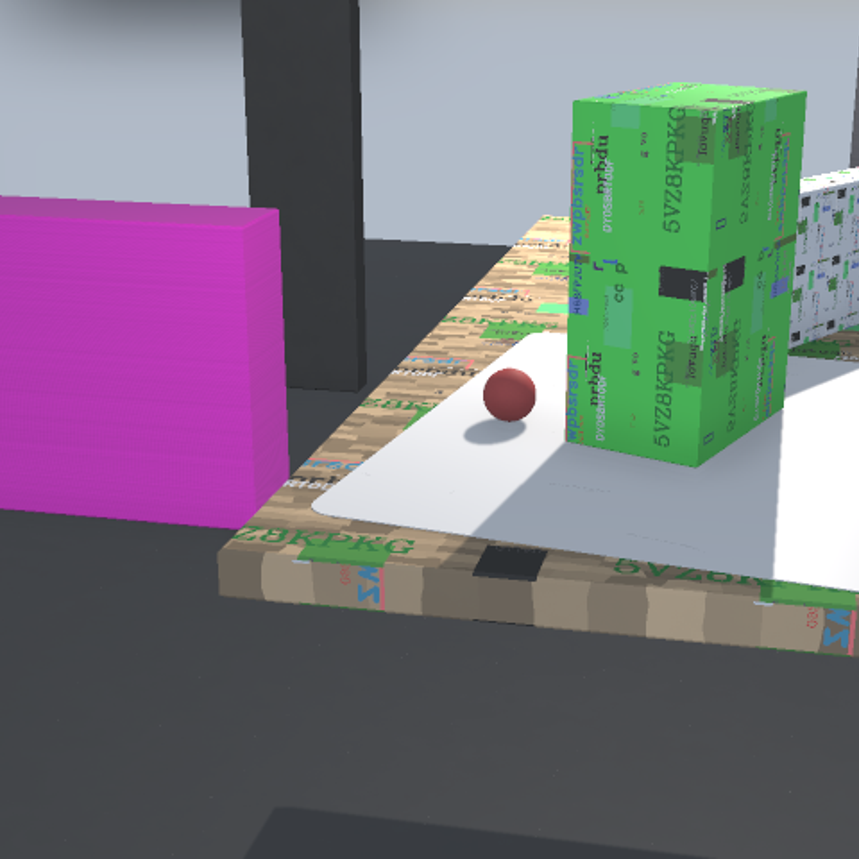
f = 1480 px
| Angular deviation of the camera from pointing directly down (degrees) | 71 |
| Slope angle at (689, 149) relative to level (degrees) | 90 |
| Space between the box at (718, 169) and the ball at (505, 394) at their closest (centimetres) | 3.6 |
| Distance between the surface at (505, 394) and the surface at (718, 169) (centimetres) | 22.0 |
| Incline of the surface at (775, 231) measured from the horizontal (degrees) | 90 |
